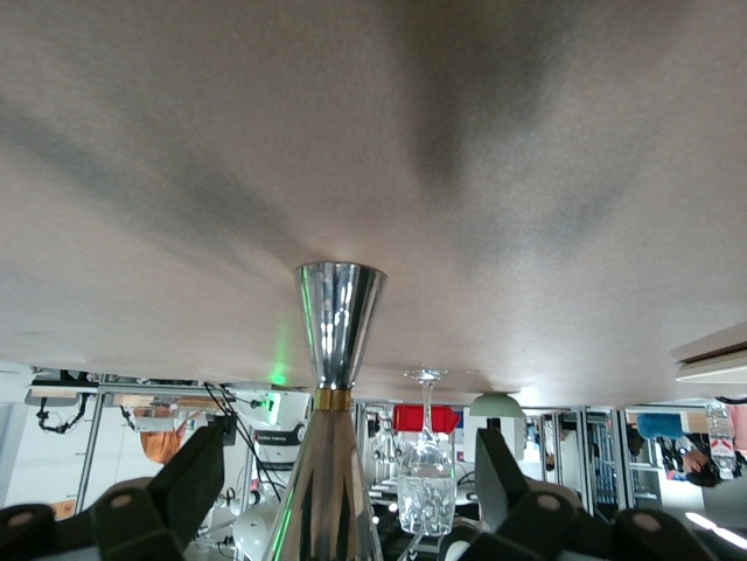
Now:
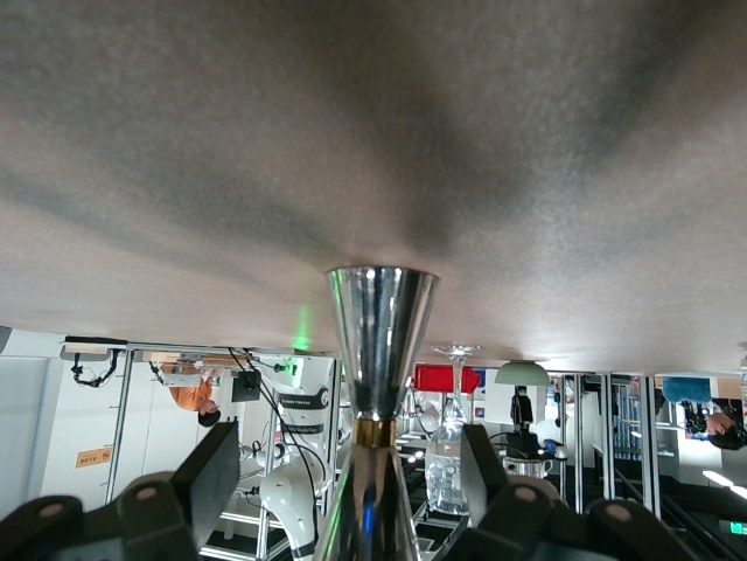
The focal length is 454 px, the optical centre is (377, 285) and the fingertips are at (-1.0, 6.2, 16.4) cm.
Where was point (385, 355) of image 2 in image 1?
[342, 333]
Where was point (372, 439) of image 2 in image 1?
[330, 404]
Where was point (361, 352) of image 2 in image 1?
[321, 331]
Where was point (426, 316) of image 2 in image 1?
[377, 302]
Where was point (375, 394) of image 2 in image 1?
[332, 366]
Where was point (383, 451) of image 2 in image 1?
[341, 417]
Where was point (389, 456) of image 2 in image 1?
[348, 424]
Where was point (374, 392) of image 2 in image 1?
[331, 364]
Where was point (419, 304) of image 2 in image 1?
[370, 292]
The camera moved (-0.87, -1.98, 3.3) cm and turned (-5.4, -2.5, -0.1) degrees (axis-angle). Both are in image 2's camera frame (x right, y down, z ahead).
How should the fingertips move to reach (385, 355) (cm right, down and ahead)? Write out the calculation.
Same point in image 1: (342, 333)
Lens distortion: small
With the camera's turn undone = (342, 333) rotated by (5.4, 2.5, 0.1) degrees = (362, 290)
Parallax in y = 290 - 355 = -65 px
Pixels from centre = 290 - 285 = 5 px
Depth = (focal length * move down - pixels from centre * move ahead) / parallax = (454 * (-1.98) - 5 * 3.3) / (-65) = (-898.92 - 16.5) / (-65) = -915.42 / (-65) = 14.1 cm
Right of the camera = (x - centre x) * depth / focal length = (385 - 377) * 14.1 / 454 = 0.2 cm
Down from the camera = (y - centre y) * depth / focal length = (355 - 285) * 14.1 / 454 = 2.2 cm
Offset = (right, down, depth) - fingertips = (0.2, 2.2, 14.1) - (-1.0, 6.2, 16.4) = (1.2, -4.0, -2.3) cm
Is that point where the fingertips would close? no
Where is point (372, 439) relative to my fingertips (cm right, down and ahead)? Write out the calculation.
Same point in image 1: (330, 404)
Lens distortion: small
With the camera's turn undone = (330, 404) rotated by (5.4, 2.5, 0.1) degrees = (351, 359)
Parallax in y = 359 - 439 = -80 px
Pixels from centre = 359 - 285 = 74 px
Depth = (focal length * move down - pixels from centre * move ahead) / parallax = (454 * (-1.98) - 74 * 3.3) / (-80) = (-898.92 - 244.2) / (-80) = -1143.12 / (-80) = 14.3 cm
Right of the camera = (x - centre x) * depth / focal length = (372 - 377) * 14.3 / 454 = -0.2 cm
Down from the camera = (y - centre y) * depth / focal length = (439 - 285) * 14.3 / 454 = 4.9 cm
Offset = (right, down, depth) - fingertips = (-0.2, 4.9, 14.3) - (-1.0, 6.2, 16.4) = (0.8, -1.3, -2.1) cm
Is that point where the fingertips would close? maybe
